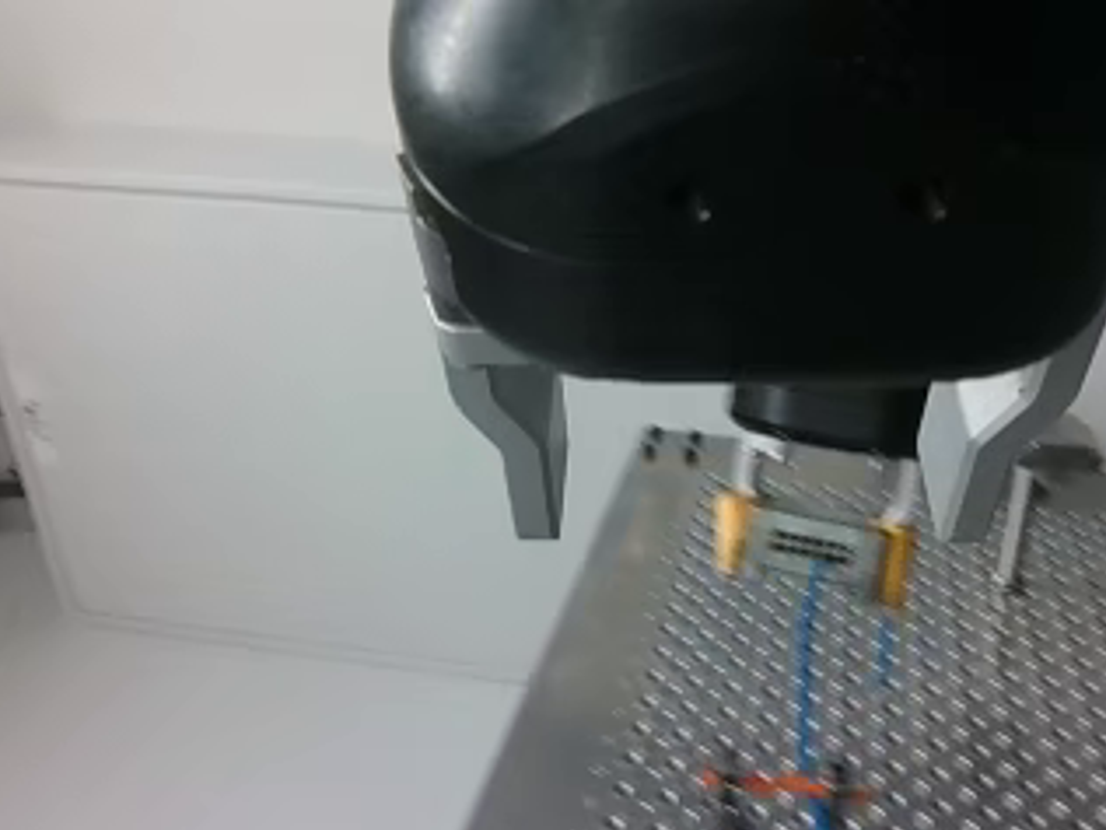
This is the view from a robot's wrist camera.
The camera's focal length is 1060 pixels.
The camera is 372 mm above the table.
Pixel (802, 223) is 345 mm above the table.
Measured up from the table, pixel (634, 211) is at 345 mm.
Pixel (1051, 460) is 106 mm above the table.
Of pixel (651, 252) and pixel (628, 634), pixel (651, 252) is higher.
